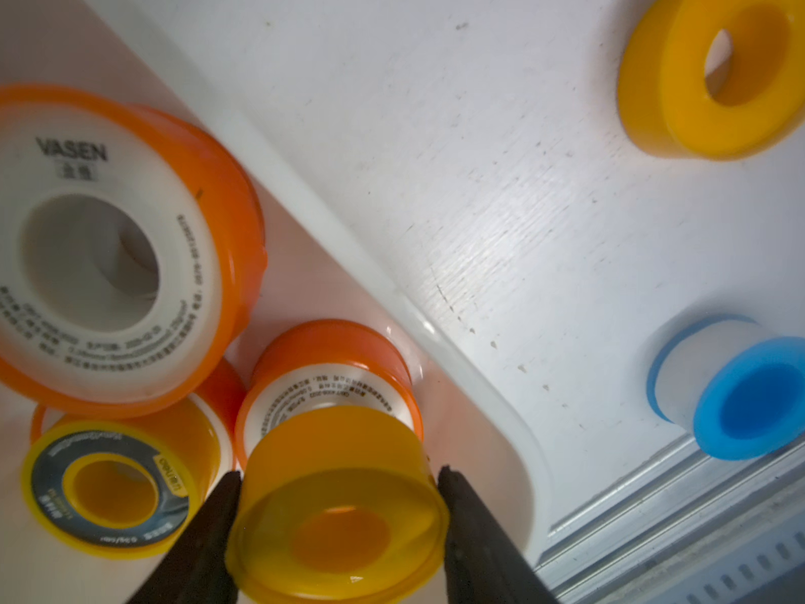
From the jaws, how far left or right is the bigger orange spool located at (75, 248)? [inches] Tell me briefly.
It's 2.9 in left.

Which horizontal and vertical shift centers the end effector on the dark-labelled yellow spool located at (110, 491)? [inches] Tell me briefly.
Roughly 3.3 in left and 0.8 in down.

find the forward offset of the bigger orange spool located at (75, 248) from the fingertips along the gripper's axis
[inches] Tell me briefly.
0.9 in or so.

